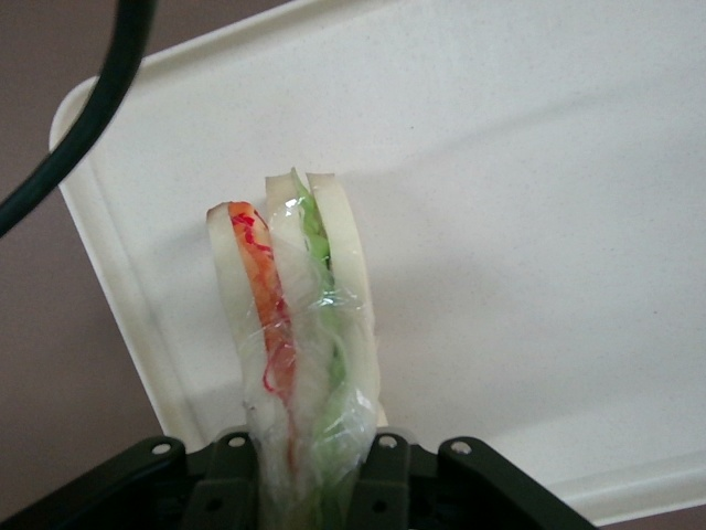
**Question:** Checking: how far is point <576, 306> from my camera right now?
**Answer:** 20.0 centimetres.

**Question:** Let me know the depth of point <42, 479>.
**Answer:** 23.6 centimetres.

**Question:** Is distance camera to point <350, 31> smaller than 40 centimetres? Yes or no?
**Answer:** Yes.

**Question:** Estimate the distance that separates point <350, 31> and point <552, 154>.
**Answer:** 10.3 centimetres.

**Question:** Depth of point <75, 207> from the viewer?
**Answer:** 20.2 centimetres.

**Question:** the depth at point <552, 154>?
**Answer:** 18.8 centimetres.

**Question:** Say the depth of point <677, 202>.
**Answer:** 18.9 centimetres.

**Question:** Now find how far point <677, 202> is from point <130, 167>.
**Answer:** 24.9 centimetres.

